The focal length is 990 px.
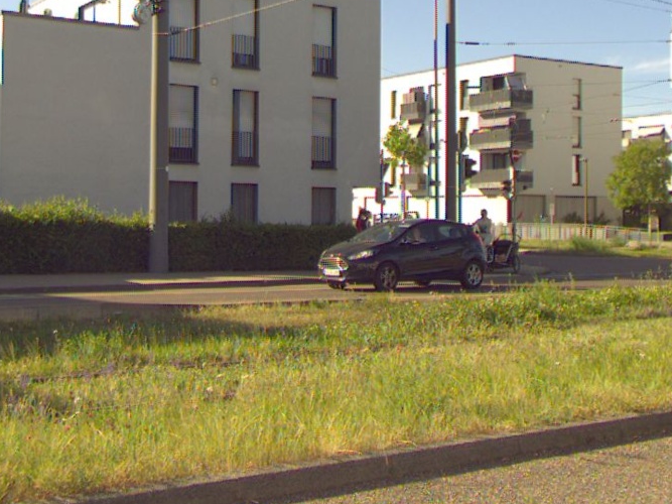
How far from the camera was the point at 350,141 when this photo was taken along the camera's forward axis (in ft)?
111

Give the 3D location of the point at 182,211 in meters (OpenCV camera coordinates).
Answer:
(-4.66, -1.17, 29.77)

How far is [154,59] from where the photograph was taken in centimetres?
2395

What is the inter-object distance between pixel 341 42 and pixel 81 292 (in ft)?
62.6

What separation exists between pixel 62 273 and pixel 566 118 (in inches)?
2608

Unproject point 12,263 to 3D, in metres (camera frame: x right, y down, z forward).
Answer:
(-7.47, 0.30, 22.16)

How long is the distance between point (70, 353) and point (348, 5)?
84.7 feet

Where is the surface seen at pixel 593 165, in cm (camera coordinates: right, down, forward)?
(2024, -670, 8346)

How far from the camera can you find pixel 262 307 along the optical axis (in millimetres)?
14002

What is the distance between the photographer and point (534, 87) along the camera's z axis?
7916 cm

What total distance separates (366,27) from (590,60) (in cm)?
5291

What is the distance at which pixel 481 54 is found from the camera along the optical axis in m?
79.6

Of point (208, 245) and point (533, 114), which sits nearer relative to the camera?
point (208, 245)

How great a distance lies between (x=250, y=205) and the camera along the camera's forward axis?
3129cm

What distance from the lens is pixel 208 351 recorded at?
10.3m

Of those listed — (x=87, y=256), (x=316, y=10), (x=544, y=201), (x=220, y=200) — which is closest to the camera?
(x=87, y=256)

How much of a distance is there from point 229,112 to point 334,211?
5199mm

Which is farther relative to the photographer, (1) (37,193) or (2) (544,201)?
(2) (544,201)

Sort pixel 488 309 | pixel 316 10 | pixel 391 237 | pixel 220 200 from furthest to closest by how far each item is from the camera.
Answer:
pixel 316 10 → pixel 220 200 → pixel 391 237 → pixel 488 309

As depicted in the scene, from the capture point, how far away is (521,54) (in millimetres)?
78197

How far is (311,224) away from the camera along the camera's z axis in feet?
90.9

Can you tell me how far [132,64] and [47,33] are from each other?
2.78m

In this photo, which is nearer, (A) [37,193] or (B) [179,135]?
(A) [37,193]
